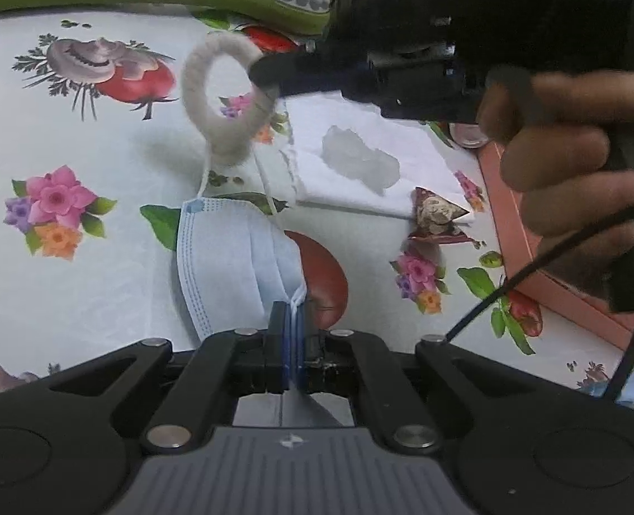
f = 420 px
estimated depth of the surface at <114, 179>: 0.215 metres
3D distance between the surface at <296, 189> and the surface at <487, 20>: 0.182 metres
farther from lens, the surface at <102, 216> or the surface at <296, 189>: the surface at <296, 189>
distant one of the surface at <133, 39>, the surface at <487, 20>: the surface at <133, 39>
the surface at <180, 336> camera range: 0.195 metres
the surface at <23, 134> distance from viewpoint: 0.192 metres
